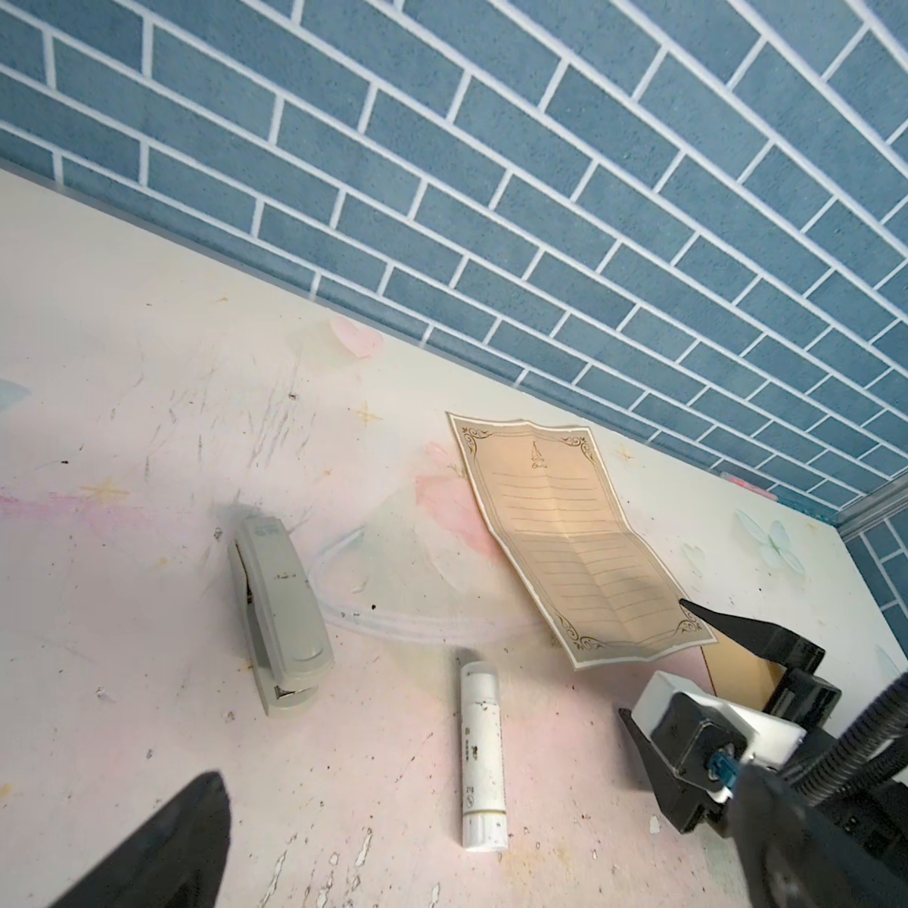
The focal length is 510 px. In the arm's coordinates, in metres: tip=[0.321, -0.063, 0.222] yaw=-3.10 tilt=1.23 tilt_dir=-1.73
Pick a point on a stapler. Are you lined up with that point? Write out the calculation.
Stapler: at (287, 635)
Where the gripper would land if lowered straight down: (240, 902)
Gap right in the image ≈ -0.014 m (measured in the arm's xy plane; from this camera angle, the point appears right of the landing spot)
Gap up in the image ≈ 0.101 m
Image right, in the arm's axes = (cos(yaw), sin(yaw)) = (cos(-3.10), sin(-3.10)) = (-0.999, -0.042)
Image up, in the arm's axes = (-sin(yaw), cos(yaw)) = (0.042, -0.999)
Move = gap right × image right + gap up × image up = -0.014 × (-0.999, -0.042) + 0.101 × (0.042, -0.999) = (0.018, -0.100) m
New position = tip + move = (0.321, -0.063) + (0.018, -0.100) = (0.339, -0.163) m
Length of the move = √(0.018² + (-0.100)²) = 0.102 m
Lined up (within 0.02 m)? 0.102 ≥ 0.02, so no
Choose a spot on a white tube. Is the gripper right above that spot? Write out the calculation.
White tube: at (483, 789)
Where the gripper would land if lowered straight down: (240, 902)
Gap right in the image ≈ 0.116 m
Gap up in the image ≈ 0.050 m
Image right, in the arm's axes = (cos(yaw), sin(yaw)) = (cos(-3.10), sin(-3.10)) = (-0.999, -0.042)
Image up, in the arm's axes = (-sin(yaw), cos(yaw)) = (0.042, -0.999)
Move = gap right × image right + gap up × image up = 0.116 × (-0.999, -0.042) + 0.050 × (0.042, -0.999) = (-0.114, -0.055) m
New position = tip + move = (0.321, -0.063) + (-0.114, -0.055) = (0.207, -0.118) m
Length of the move = √((-0.114)² + (-0.055)²) = 0.127 m
Lined up (within 0.02 m)? 0.127 ≥ 0.02, so no
